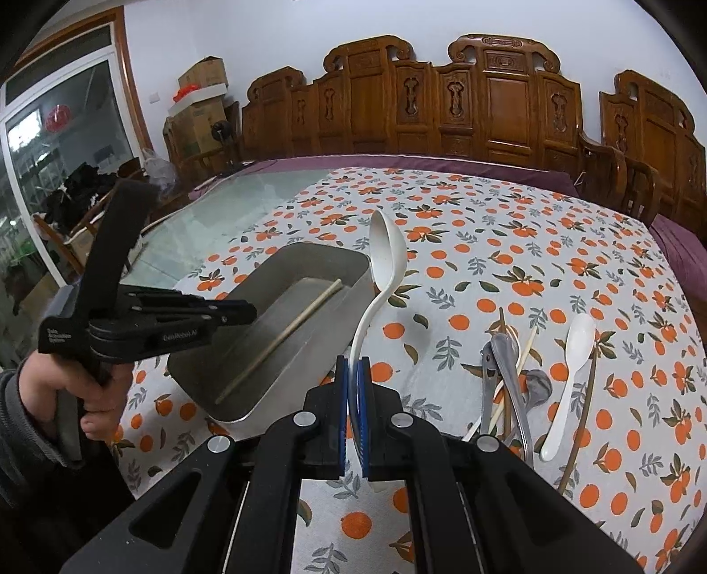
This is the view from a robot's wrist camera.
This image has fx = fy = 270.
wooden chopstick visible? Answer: yes
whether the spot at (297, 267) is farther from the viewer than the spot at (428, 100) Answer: no
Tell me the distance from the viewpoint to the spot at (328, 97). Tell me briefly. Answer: It's about 128.8 centimetres away.
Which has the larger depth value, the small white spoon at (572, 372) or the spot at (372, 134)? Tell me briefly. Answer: The spot at (372, 134) is deeper.
